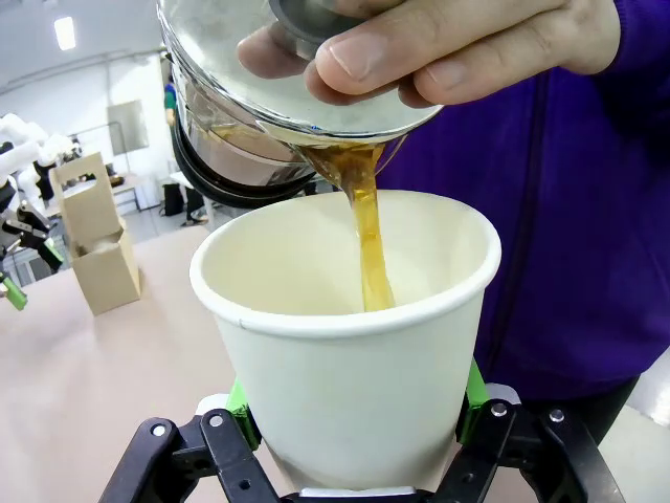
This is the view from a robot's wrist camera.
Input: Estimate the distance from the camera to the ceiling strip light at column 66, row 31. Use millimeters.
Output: 3039
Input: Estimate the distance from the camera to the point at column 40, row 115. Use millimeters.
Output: 4392
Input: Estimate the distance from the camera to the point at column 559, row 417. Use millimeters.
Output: 85
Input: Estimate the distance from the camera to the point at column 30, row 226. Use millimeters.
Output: 379
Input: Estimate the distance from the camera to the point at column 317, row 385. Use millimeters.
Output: 74
